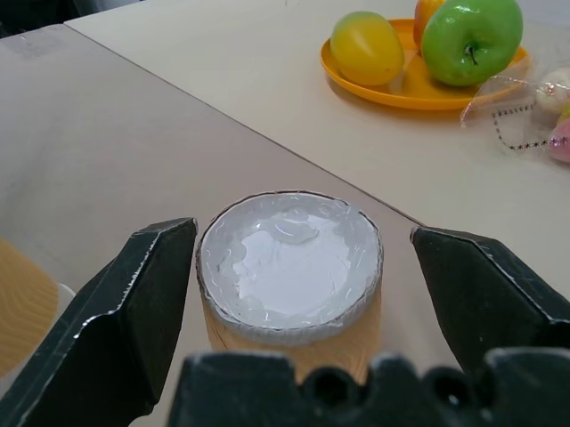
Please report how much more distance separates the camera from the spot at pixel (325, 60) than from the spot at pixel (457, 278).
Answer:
26.4 cm.
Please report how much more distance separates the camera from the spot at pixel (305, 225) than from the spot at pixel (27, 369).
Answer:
5.2 cm.
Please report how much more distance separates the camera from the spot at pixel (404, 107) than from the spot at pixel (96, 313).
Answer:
23.5 cm.
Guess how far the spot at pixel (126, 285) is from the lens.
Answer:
6.1 cm.
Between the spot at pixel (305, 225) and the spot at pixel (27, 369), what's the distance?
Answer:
7.1 cm.
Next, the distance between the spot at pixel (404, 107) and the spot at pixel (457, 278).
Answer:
24.4 cm.
